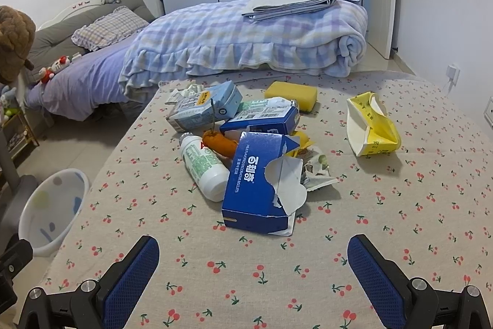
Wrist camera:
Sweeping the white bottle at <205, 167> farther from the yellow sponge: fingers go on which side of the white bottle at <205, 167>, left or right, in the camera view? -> right
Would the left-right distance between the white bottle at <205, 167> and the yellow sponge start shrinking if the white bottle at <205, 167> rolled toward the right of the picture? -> yes
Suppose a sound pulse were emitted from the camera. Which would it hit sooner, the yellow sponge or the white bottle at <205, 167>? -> the white bottle
